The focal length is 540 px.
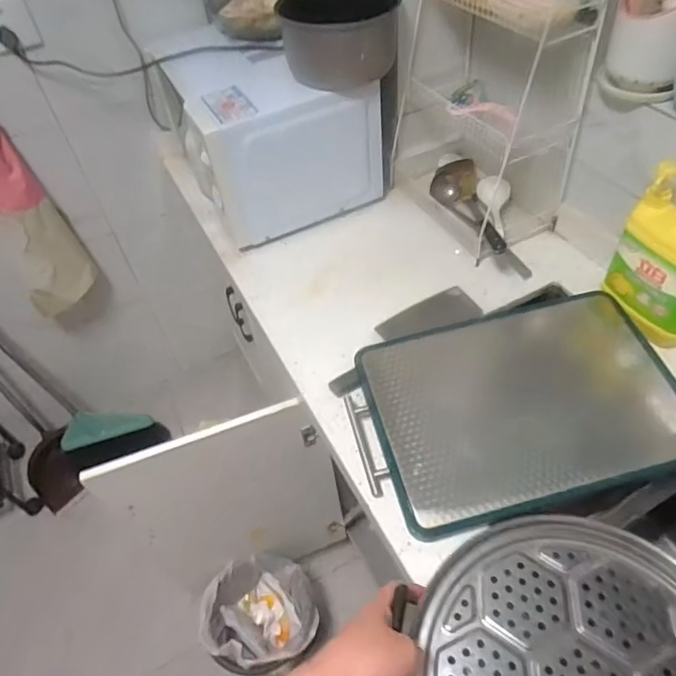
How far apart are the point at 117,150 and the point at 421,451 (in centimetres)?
105.0

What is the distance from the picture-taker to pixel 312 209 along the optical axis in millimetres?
1064

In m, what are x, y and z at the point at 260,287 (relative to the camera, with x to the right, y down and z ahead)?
(-0.142, -0.093, 0.996)

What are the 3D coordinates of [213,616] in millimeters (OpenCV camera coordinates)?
(-263, 591, 1152)

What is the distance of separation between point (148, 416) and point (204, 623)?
67.8 centimetres

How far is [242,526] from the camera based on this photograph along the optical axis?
1.311 metres

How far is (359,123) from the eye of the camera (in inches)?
38.38

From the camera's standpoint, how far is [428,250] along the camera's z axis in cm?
101.7

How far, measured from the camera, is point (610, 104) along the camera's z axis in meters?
0.834

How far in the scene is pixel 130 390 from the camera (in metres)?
1.640

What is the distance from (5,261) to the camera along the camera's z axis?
121.0cm

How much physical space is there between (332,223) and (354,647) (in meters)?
0.850

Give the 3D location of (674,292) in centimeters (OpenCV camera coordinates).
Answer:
(47.0, -6.4, 75.7)

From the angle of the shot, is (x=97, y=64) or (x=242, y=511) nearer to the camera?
(x=97, y=64)

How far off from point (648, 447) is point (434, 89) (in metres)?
0.736

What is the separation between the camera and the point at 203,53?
3.501ft

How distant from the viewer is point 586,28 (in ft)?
2.541

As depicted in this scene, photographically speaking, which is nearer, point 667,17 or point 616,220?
point 667,17

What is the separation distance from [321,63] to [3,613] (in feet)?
5.054

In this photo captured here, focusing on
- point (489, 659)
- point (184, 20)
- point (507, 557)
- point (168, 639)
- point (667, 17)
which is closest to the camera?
point (489, 659)

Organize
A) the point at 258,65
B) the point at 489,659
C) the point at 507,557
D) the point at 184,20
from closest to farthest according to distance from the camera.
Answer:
the point at 489,659, the point at 507,557, the point at 258,65, the point at 184,20

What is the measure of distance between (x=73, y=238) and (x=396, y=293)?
0.846 metres

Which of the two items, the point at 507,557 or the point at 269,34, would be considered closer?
the point at 507,557
